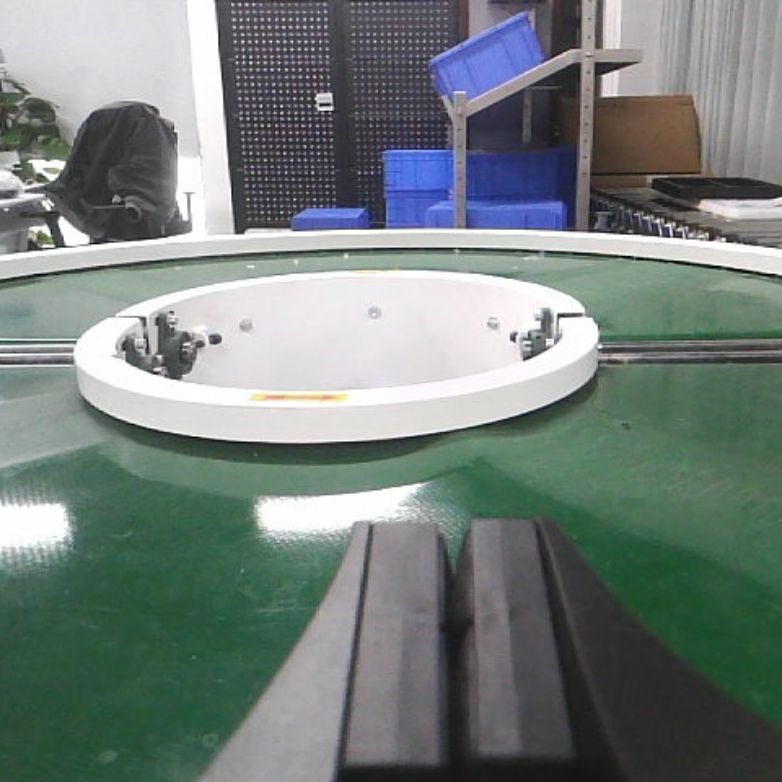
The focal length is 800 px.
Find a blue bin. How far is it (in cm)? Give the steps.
Pixel: (502, 52)
Edge pixels: (435, 86), (536, 36)
Apparent size = sqrt((536 - 435)^2 + (86 - 36)^2) = 113 px
Real size: about 36.3 cm
Distance from the camera = focal length * real size / apparent size = 800 * 36.3 / 113 = 257.0 cm
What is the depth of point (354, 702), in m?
0.084
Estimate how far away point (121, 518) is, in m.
0.551
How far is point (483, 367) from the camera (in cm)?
119.4
